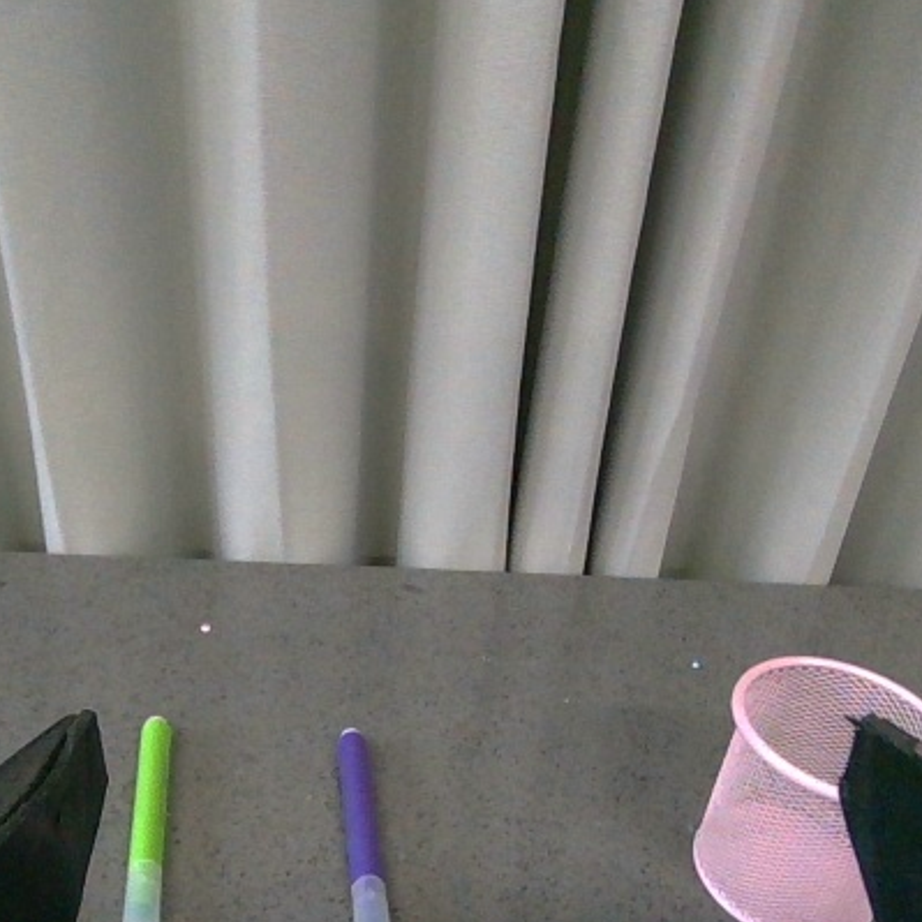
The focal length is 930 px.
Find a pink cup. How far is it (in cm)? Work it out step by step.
Position in the image: (772, 846)
Edges: (739, 919), (875, 674)
Span in the image = sqrt((875 - 739)**2 + (919 - 674)**2) = 280 px
Physical span ~ 12.6 cm
Depth = focal length * physical span / span in the image = 930 * 12.6 / 280 = 41.9 cm
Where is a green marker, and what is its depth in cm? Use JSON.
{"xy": [151, 800], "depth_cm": 44.7}
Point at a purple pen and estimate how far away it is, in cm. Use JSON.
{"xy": [357, 777], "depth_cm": 46.7}
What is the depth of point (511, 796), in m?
0.477
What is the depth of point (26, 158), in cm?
50.5
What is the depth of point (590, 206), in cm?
52.7
